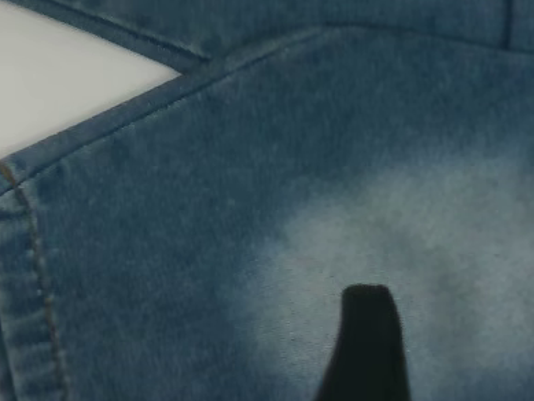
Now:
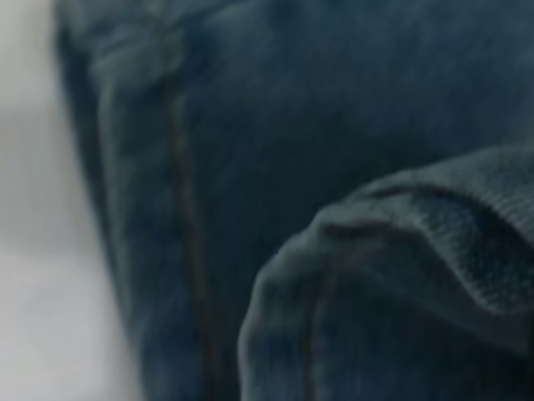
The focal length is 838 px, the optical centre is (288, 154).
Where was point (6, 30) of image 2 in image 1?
out of view
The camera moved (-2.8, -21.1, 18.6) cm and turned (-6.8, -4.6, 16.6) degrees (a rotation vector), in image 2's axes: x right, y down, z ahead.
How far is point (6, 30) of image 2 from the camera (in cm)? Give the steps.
Match in image 1: out of view, so can't triangulate
Depth ≈ 21.7 cm
